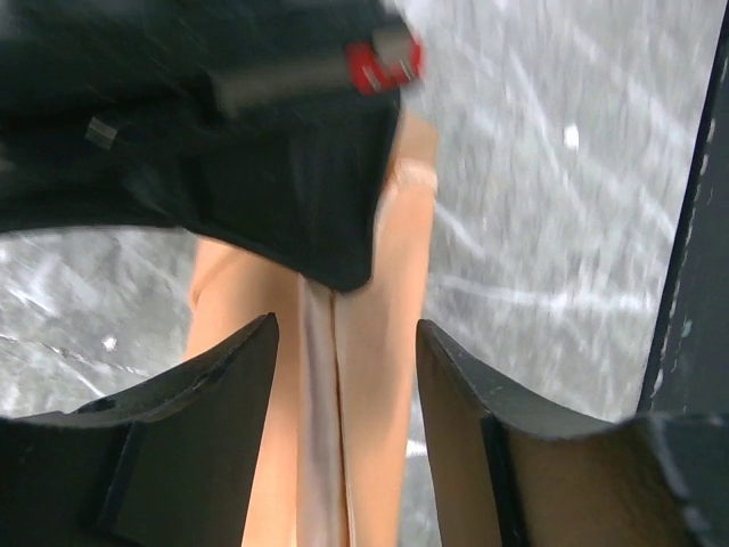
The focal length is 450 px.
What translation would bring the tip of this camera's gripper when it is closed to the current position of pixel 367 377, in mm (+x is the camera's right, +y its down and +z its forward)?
(8, 22, 27)

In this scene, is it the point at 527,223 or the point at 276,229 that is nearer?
the point at 276,229

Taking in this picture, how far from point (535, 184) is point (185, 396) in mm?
201

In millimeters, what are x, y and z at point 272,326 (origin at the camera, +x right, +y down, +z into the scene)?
(-29, 16, 146)

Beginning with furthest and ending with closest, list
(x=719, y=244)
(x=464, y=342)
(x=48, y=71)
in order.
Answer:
(x=719, y=244), (x=464, y=342), (x=48, y=71)

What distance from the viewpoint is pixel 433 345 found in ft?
0.388

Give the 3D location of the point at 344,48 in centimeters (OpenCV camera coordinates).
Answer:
(-0.4, -4.6, 9.0)

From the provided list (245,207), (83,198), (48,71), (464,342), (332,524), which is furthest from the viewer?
(464,342)

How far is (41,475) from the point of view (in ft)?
0.158

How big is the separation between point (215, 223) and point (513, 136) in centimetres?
17.0

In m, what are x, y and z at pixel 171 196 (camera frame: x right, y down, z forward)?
(-0.044, -0.018, 0.101)

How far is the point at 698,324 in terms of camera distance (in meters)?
0.237

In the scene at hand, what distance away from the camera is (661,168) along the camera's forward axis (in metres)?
0.240

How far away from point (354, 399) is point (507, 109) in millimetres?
163

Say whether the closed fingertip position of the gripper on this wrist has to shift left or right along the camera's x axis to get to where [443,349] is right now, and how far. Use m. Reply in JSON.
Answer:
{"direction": "right", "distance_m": 0.026}

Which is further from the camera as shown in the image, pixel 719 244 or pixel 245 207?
pixel 719 244

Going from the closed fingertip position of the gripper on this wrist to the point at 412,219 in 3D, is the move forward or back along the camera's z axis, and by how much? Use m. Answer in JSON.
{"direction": "forward", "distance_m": 0.033}

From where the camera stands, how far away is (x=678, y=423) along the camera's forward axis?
33 millimetres

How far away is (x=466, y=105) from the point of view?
223mm

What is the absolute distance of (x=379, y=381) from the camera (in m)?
0.179

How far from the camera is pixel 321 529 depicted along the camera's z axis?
0.169 m

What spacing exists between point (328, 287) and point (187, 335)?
76 mm

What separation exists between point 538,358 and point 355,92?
0.173 metres

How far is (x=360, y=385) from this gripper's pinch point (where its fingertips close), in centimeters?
3.6

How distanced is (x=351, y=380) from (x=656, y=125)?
0.217 meters

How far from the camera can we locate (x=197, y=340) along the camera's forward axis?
19.0 cm
